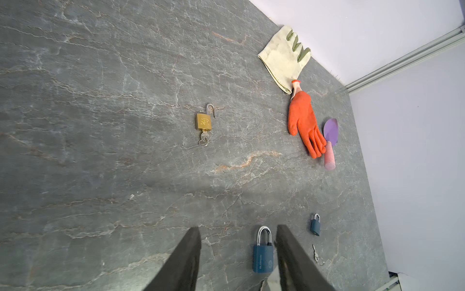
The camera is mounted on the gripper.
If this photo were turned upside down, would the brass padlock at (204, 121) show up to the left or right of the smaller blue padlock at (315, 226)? right
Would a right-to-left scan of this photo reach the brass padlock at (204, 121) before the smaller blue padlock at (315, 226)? no
